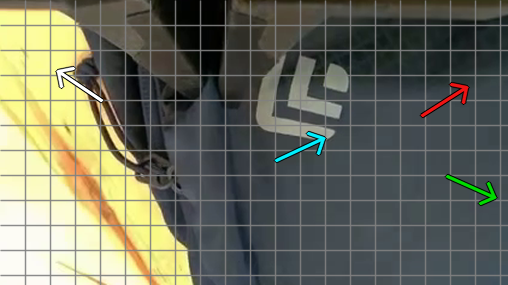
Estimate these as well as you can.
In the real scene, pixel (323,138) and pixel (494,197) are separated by 79 millimeters, point to point.
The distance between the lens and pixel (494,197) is 150 millimeters.
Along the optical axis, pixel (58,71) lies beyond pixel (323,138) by 25 millimeters.
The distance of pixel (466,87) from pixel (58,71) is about 146 millimeters.
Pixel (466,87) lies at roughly 126 millimeters from the camera.
